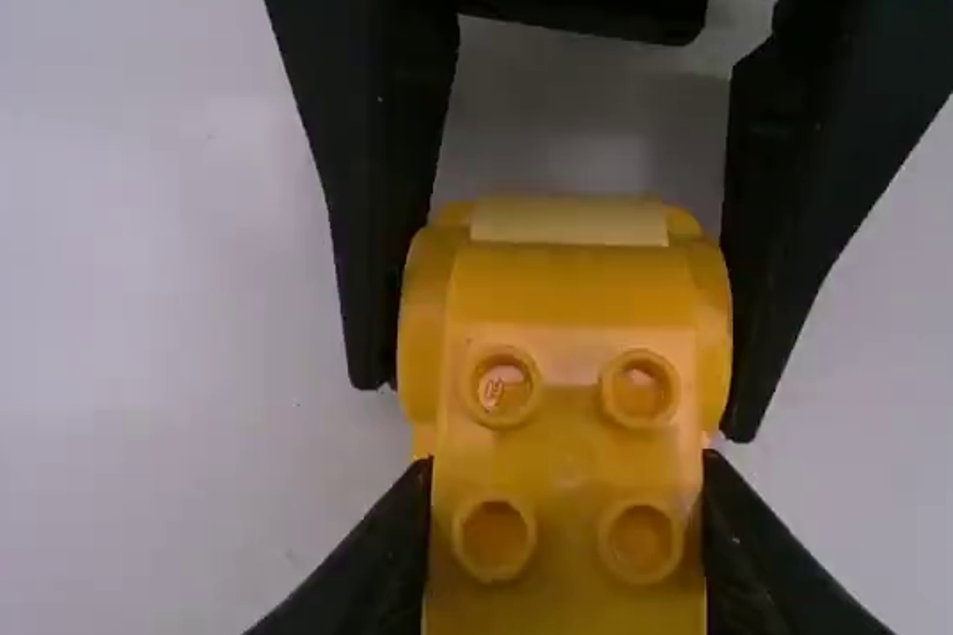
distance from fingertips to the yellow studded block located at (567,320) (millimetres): 26
